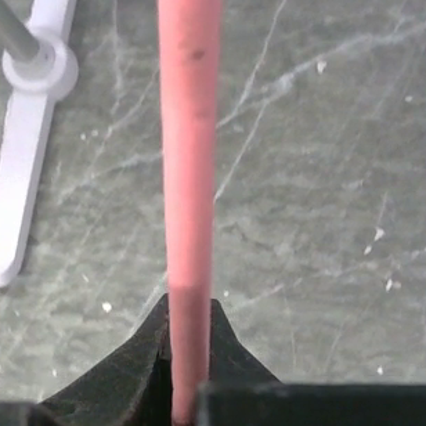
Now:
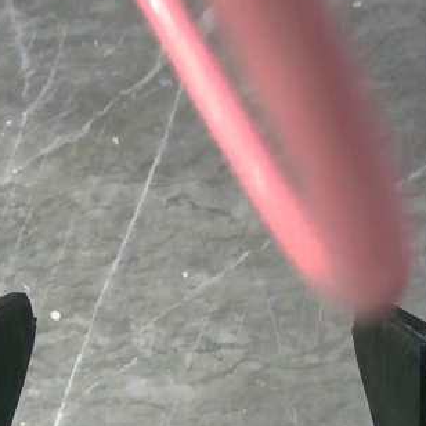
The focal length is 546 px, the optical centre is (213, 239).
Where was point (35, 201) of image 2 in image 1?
[106, 205]
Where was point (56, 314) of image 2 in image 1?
[107, 306]
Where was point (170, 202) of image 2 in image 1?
[224, 230]
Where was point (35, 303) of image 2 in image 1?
[90, 293]
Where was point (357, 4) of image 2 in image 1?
[408, 99]
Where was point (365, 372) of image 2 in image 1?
on the gripper
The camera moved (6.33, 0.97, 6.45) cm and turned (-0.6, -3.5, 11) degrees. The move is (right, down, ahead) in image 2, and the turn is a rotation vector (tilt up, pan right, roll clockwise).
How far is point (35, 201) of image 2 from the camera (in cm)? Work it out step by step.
In image 1: (106, 205)
Lens distortion: small
Without the rotation = (106, 205) rotated by (0.6, 3.5, -11) degrees = (135, 217)
Shift in x = 135 − 35 = 100 px
Pixels from centre = 135 − 213 = -78 px
Depth = (focal length × move right − pixels from centre × move ahead) ÷ shift = (546 × 6.33 − (-78) × 6.45) ÷ 100 = (3456.18 − (-503.1)) ÷ 100 = 3959.28 ÷ 100 = 39.6 cm
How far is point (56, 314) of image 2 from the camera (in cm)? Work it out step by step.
In image 1: (107, 306)
Lens distortion: small
Without the rotation = (107, 306) rotated by (0.6, 3.5, -11) degrees = (155, 315)
Shift in x = 155 − 56 = 99 px
Pixels from centre = 155 − 213 = -58 px
Depth = (focal length × move right − pixels from centre × move ahead) ÷ shift = (546 × 6.33 − (-58) × 6.45) ÷ 99 = (3456.18 − (-374.1)) ÷ 99 = 3830.28 ÷ 99 = 38.7 cm
